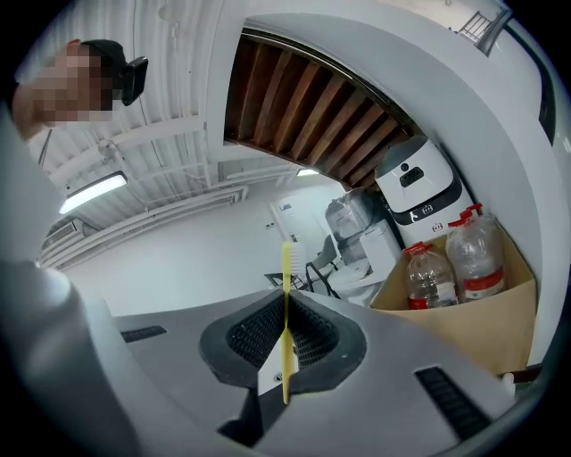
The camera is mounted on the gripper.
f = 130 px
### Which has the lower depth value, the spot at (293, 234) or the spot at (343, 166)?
The spot at (343, 166).

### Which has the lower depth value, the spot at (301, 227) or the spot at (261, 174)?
The spot at (261, 174).

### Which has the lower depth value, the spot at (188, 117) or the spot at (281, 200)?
The spot at (188, 117).

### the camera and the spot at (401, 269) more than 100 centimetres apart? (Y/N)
N.

